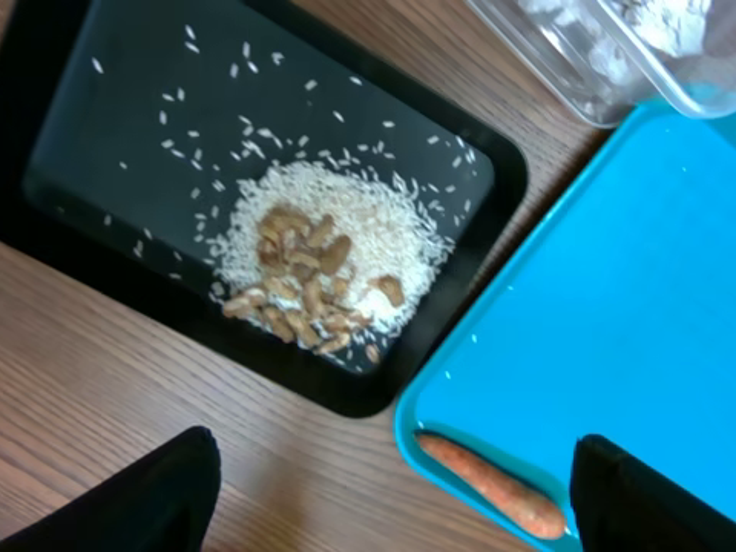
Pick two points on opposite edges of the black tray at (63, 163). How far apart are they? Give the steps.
Actual size ≈ 29.1 cm
Edge pixels: (0, 47), (466, 287)
Size in the image = √((466 - 0)² + (287 - 47)²) = 524 px
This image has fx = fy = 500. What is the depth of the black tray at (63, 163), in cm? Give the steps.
Distance = focal length · actual size / size in the image = 500 · 29.1 / 524 = 27.8 cm
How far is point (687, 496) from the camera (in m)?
0.068
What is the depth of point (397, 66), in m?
0.288
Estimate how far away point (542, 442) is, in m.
0.351
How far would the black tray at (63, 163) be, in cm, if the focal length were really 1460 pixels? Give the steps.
Distance = focal length · actual size / size in the image = 1460 · 29.1 / 524 = 81.1 cm
